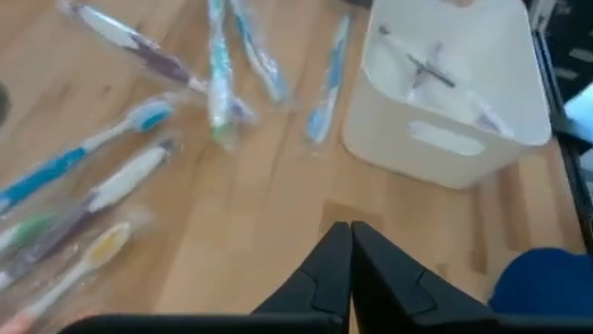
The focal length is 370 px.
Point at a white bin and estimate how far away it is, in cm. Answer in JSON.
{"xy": [403, 135], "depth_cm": 26.1}
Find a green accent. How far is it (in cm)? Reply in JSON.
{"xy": [36, 225], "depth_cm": 21.7}
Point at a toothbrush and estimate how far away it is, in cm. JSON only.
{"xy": [117, 237], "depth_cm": 22.5}
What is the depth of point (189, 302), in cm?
21.8
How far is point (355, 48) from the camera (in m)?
0.372
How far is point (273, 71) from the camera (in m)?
0.326
